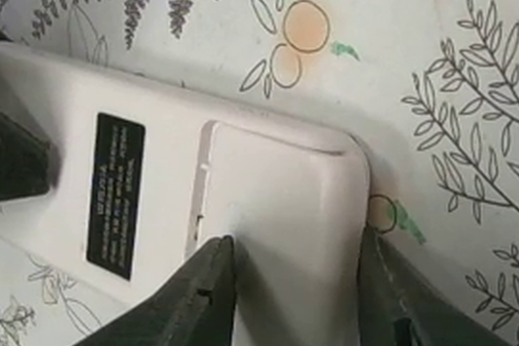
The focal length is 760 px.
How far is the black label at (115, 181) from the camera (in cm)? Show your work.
Actual size ≈ 3.7 cm
Edges: (107, 270), (122, 118)
Apparent size = √((122 − 107)² + (270 − 118)²) = 153 px
Depth = focal length × actual size / apparent size = 760 × 3.7 / 153 = 18.4 cm
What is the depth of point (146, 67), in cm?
19.4
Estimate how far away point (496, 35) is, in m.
0.13
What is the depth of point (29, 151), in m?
0.18
